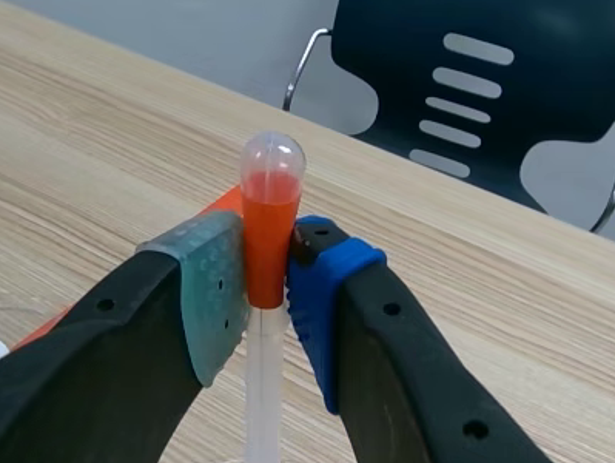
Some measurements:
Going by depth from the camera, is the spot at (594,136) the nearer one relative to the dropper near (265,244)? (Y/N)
N

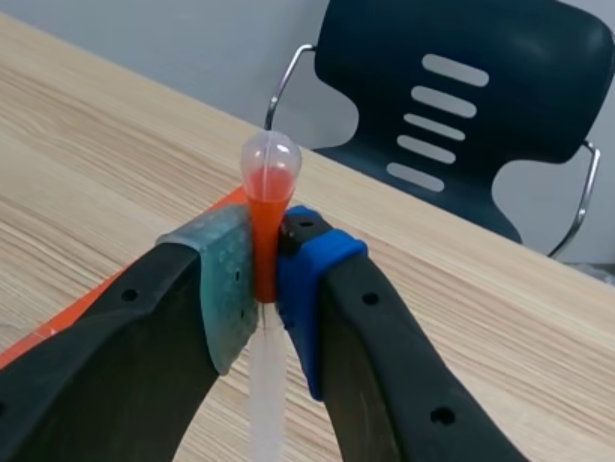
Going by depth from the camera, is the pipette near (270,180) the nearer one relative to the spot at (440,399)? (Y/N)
N

